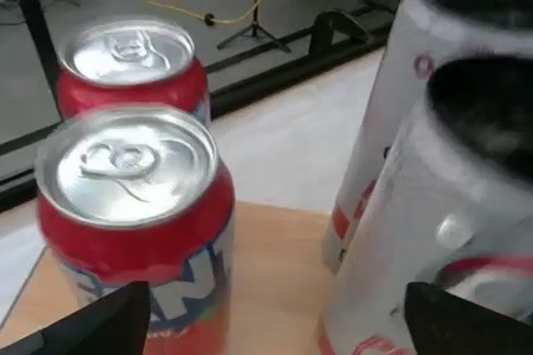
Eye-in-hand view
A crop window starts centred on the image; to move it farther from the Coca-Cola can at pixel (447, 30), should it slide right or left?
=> left
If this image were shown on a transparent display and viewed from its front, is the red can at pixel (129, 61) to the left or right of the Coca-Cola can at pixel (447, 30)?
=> left
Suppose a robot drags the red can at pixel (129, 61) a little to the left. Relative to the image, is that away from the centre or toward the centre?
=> away from the centre
